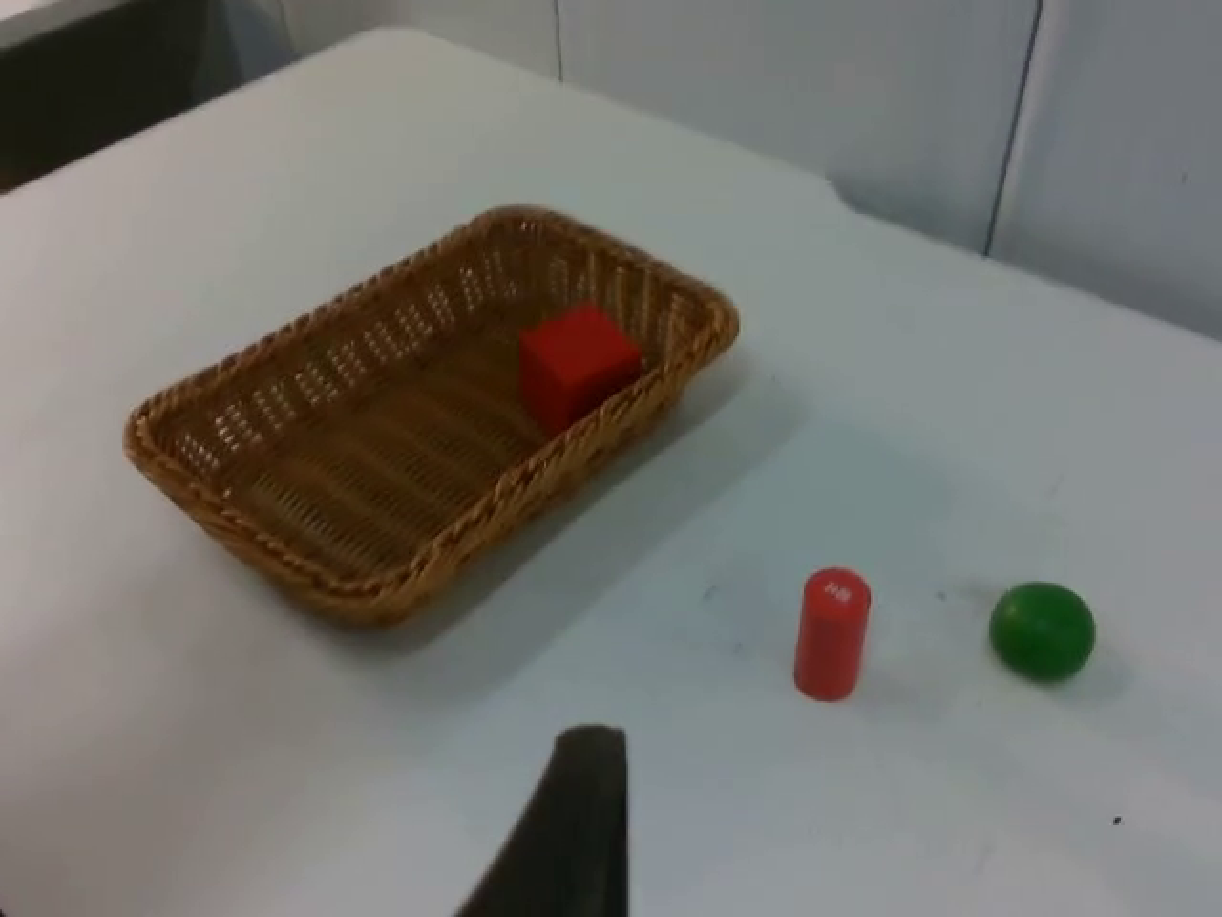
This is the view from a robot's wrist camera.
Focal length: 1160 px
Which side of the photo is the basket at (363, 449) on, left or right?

left

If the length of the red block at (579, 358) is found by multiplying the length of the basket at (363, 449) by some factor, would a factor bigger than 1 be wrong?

yes

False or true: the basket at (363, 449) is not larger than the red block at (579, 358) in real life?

false

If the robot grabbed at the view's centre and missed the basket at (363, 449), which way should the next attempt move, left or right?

left

